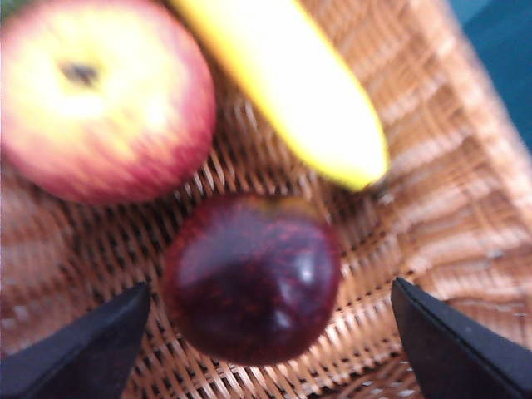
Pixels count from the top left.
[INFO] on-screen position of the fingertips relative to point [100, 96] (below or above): below
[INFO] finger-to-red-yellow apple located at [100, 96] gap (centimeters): 7.7
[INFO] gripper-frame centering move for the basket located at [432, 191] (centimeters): 6.2 right and 2.2 up
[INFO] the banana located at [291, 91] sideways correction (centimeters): 0.6 right
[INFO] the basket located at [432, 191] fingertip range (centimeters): 7.4
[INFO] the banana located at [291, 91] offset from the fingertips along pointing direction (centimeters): 3.4
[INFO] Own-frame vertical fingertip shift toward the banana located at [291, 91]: up
